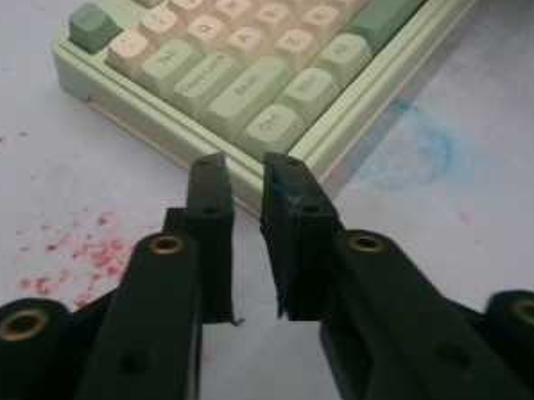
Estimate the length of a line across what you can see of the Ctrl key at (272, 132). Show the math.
Real size ≈ 2.3 cm
Opposite edges: (251, 154), (295, 111)
Apparent size = √((295 − 251)² + (154 − 111)²) = 62 px
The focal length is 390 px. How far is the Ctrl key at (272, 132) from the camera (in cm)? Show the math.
Distance from the camera = focal length × real size ÷ apparent size = 390 × 2.3 ÷ 62 = 14.5 cm
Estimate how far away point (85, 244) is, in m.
0.163
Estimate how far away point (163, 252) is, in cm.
7.7
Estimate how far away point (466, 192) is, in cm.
15.0
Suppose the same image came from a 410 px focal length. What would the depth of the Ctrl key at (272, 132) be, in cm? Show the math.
Distance from the camera = focal length × real size ÷ apparent size = 410 × 2.3 ÷ 62 = 15.2 cm
